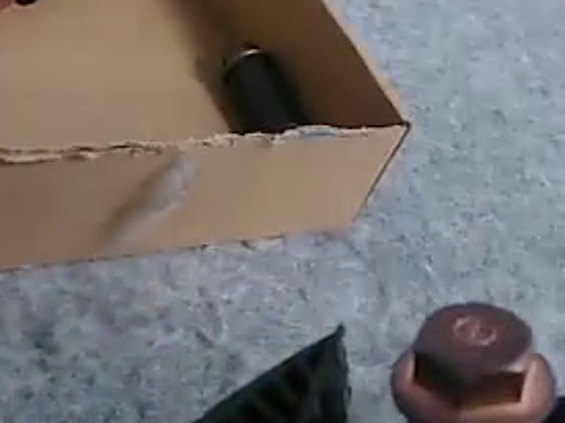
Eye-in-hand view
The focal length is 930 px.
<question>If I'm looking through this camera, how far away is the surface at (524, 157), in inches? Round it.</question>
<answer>Around 15 in</answer>
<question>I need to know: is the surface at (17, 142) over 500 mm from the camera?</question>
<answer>No</answer>
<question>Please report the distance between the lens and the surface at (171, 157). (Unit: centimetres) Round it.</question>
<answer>Around 25 cm</answer>
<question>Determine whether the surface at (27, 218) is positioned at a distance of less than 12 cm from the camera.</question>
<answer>No</answer>
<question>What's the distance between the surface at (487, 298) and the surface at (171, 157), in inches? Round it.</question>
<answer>Around 5 in</answer>
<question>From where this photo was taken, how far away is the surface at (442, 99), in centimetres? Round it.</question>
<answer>Around 40 cm</answer>
